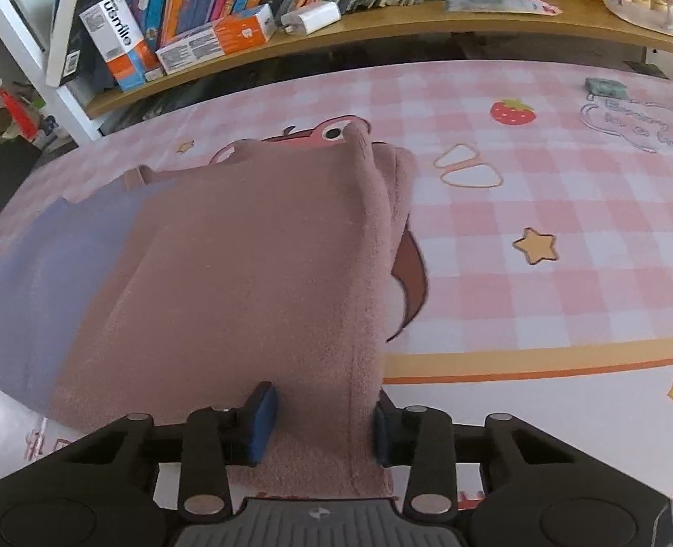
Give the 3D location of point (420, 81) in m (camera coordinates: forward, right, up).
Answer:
(0.323, 0.079, 0.178)

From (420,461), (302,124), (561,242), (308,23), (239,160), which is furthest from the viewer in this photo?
(308,23)

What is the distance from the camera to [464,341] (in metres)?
0.172

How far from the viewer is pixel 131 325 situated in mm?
184

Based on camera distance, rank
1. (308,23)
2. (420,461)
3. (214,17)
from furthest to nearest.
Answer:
1. (214,17)
2. (308,23)
3. (420,461)

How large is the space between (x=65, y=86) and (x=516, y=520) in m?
0.649

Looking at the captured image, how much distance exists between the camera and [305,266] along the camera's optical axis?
6.86 inches

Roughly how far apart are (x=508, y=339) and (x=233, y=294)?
0.131 m

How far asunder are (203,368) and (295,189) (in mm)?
107

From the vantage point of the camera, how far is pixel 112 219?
0.809 feet

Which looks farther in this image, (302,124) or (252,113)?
(252,113)

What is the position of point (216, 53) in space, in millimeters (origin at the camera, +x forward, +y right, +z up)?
(399, -140, 270)

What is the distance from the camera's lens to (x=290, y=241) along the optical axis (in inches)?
7.34

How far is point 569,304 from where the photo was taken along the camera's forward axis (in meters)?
0.168

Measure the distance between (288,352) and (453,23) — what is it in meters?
0.369

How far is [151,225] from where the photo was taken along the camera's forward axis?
0.229 m

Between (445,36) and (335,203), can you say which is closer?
(335,203)

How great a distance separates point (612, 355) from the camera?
0.480 feet

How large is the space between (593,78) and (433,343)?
30.2cm

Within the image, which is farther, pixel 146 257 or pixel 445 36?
pixel 445 36

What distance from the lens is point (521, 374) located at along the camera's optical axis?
6.12 inches

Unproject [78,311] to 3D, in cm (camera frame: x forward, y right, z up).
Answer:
(20.2, -16.0, -2.1)

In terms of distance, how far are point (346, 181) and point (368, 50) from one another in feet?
1.523
